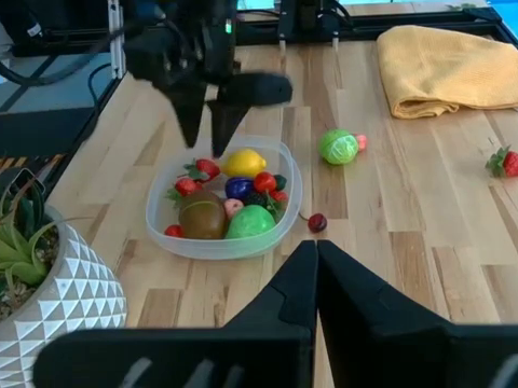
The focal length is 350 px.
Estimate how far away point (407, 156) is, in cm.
47.5
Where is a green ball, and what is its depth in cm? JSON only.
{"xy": [338, 150], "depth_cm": 44.8}
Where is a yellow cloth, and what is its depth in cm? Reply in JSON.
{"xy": [448, 69], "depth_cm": 54.5}
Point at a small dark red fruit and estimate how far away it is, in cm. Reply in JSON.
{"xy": [316, 221], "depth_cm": 40.0}
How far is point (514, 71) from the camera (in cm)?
54.4
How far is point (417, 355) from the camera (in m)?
0.042
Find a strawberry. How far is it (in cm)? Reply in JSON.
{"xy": [503, 165], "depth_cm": 43.2}
